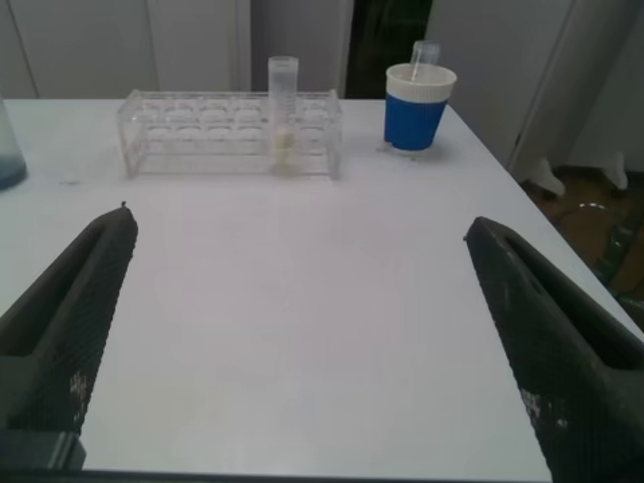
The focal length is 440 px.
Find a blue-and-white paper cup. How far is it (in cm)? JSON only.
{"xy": [419, 89], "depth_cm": 47.3}
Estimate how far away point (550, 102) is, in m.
1.479
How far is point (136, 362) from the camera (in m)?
0.297
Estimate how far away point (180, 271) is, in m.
0.366
